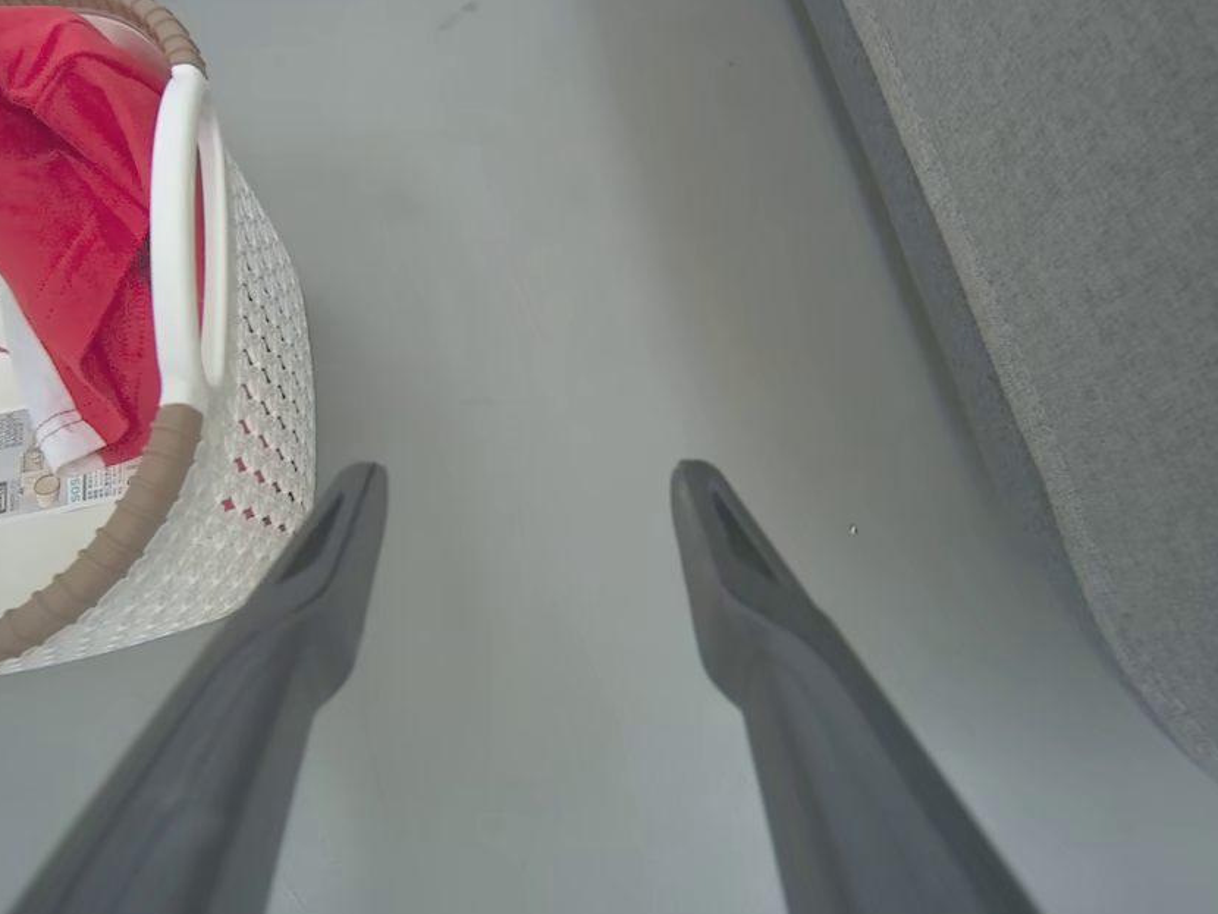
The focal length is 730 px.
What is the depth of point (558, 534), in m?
0.323
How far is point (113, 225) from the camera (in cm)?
23.2
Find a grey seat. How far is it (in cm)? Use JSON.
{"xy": [1199, 248], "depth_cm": 13.1}
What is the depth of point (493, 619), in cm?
31.6
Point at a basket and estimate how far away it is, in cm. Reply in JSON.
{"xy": [259, 363], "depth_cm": 25.6}
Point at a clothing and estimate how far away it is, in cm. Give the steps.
Location: (40, 172)
Edges: (29, 6), (29, 411)
Apparent span = 411 − 6 = 405 px
Real span ≈ 13.3 cm
Depth = focal length × real span ÷ apparent span = 730 × 13.3 ÷ 405 = 24.0 cm
